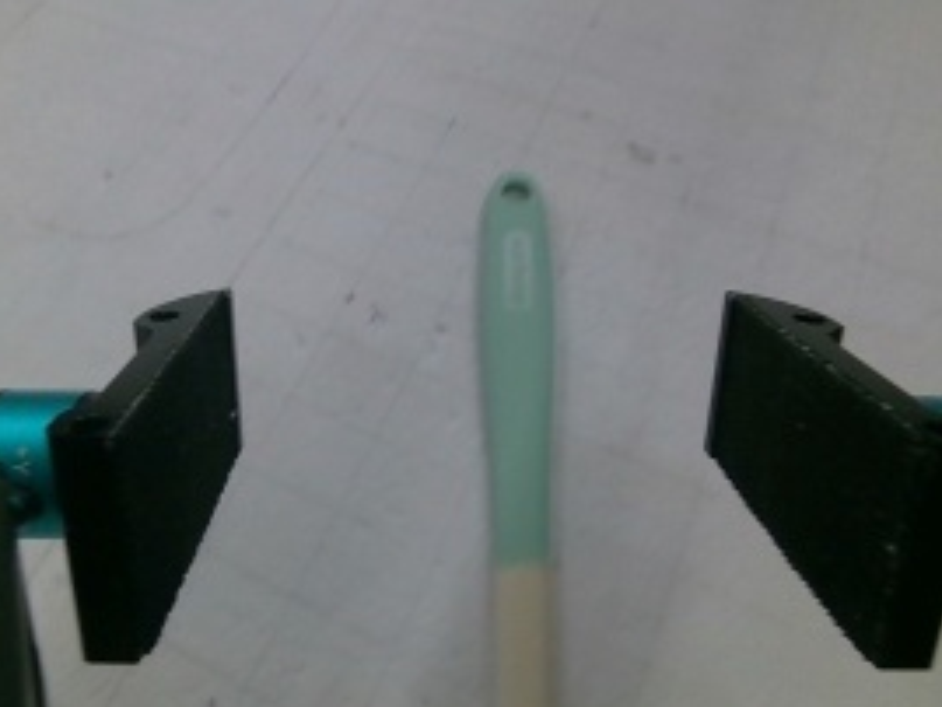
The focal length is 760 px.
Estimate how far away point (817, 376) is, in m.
0.082
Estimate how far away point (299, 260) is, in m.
0.206
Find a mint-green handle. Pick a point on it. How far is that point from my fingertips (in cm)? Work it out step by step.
Where the fingertips would meet: at (467, 355), depth ≈ 11.4 cm
Mint-green handle: at (513, 218), depth ≈ 20.7 cm
Forward = object depth - fingertip depth = 20.7 - 11.4 = 9.3 cm
Right of the fingertips ≈ 2.0 cm
Down from the fingertips ≈ -3.1 cm
Total distance = √(forward² + right² + down²) = √(9.3² + 2.0² + (-3.1)²) = 10.0 cm
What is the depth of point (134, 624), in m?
0.072
